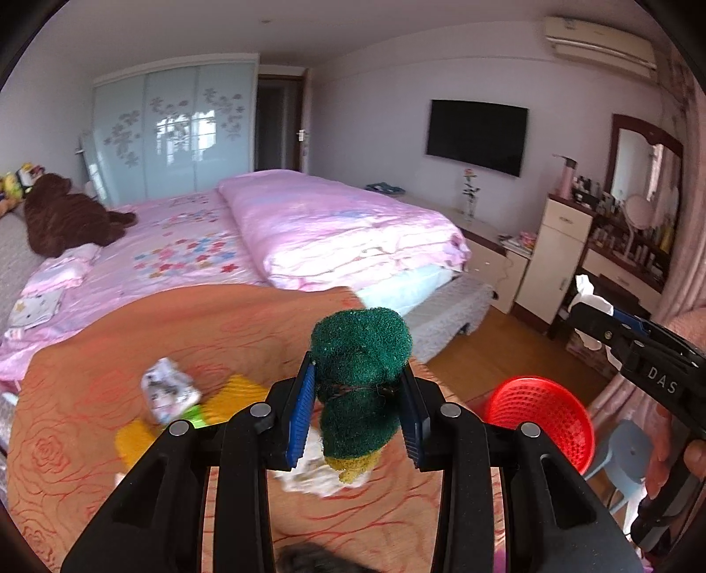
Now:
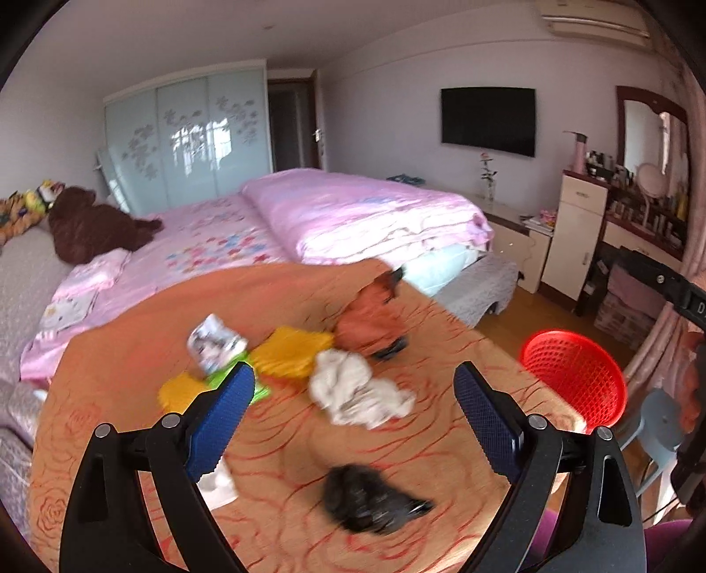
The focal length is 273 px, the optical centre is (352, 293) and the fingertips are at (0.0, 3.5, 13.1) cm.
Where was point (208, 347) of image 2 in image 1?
[161, 394]
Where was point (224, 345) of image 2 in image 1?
[177, 394]
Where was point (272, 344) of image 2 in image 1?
[226, 399]
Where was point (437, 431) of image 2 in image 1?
[392, 500]
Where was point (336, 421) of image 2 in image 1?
[288, 489]
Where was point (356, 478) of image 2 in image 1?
[306, 563]
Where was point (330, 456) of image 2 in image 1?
[282, 521]
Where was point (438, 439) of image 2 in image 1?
[393, 509]
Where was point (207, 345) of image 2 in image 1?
[160, 392]
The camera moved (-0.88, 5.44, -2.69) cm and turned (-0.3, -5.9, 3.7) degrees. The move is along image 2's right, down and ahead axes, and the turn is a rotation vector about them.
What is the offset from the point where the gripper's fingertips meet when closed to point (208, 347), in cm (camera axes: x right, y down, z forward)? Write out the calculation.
In image 1: (161, 394)
Lens distortion: too large to triangulate
Depth by eye ≈ 25.3 cm
Right of the camera ≈ -15.1 cm
Down from the camera ≈ 5.6 cm
From the fingertips = (right, down, depth) - fingertips = (-15.1, 5.6, 25.3) - (0.0, 3.5, 13.1) = (-15.1, 2.1, 12.2) cm
If I closed now, would that point be between the fingertips? no
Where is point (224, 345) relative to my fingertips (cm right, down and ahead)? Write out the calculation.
In image 1: (177, 394)
Lens distortion: too large to triangulate
Depth by eye ≈ 25.6 cm
Right of the camera ≈ -13.3 cm
Down from the camera ≈ 5.3 cm
From the fingertips = (right, down, depth) - fingertips = (-13.3, 5.3, 25.6) - (0.0, 3.5, 13.1) = (-13.3, 1.8, 12.5) cm
If I closed now, would that point be between the fingertips? no
